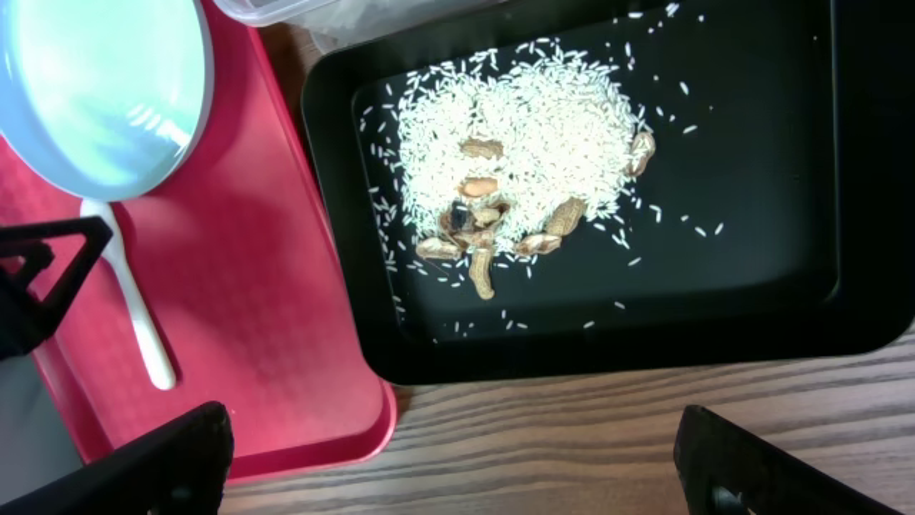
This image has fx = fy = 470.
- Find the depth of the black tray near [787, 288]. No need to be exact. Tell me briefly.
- Maybe 10 inches.
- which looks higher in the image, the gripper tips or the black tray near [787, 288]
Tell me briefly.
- The black tray near [787, 288] is higher in the image.
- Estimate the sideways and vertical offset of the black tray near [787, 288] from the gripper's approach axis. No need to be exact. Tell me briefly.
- You'd move 7 inches to the right and 2 inches down.
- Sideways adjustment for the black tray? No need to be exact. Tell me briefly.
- It comes to 7 inches to the right.
